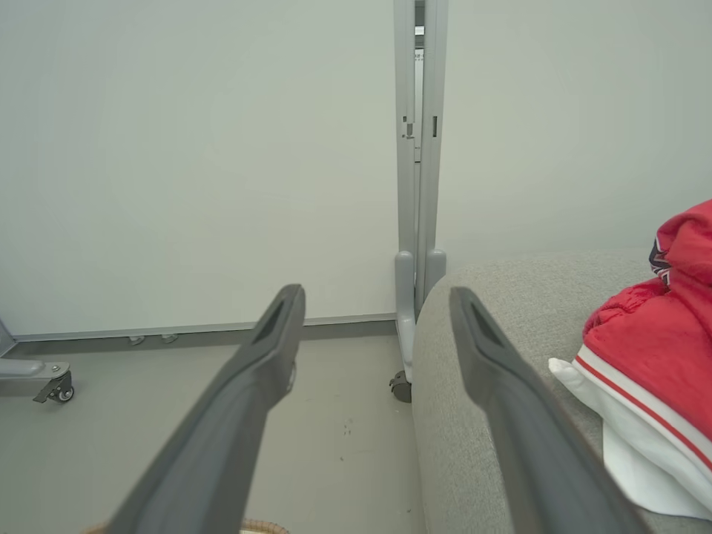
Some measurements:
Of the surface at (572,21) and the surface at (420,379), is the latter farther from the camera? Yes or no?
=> no
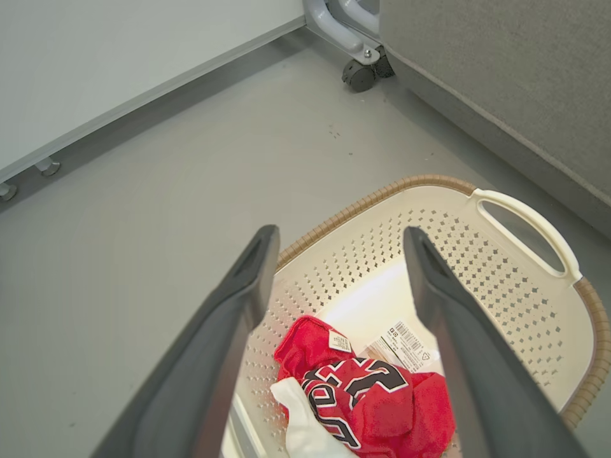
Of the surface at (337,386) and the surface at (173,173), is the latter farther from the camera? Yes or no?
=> yes
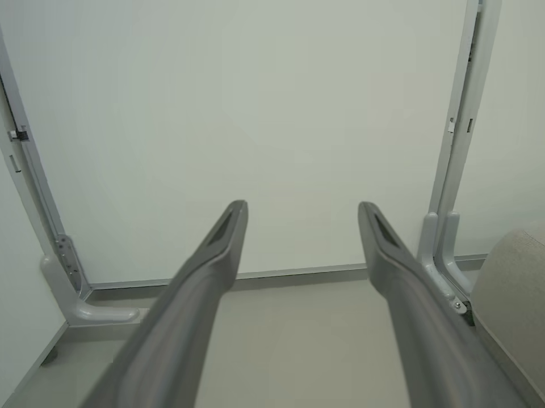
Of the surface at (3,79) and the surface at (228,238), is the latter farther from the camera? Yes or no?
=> no
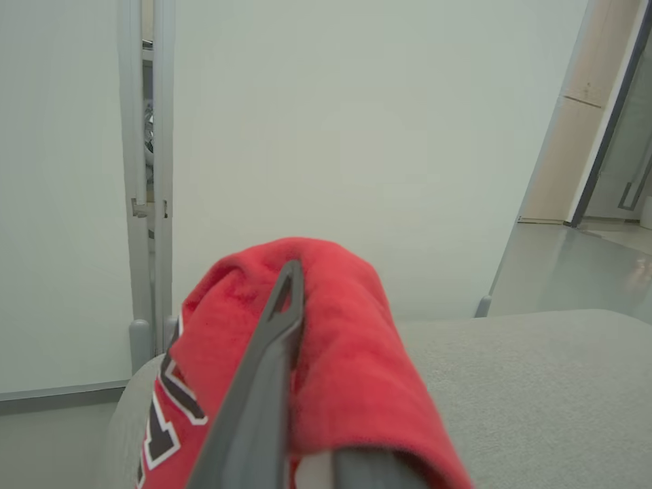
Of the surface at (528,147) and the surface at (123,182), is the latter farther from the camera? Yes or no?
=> no
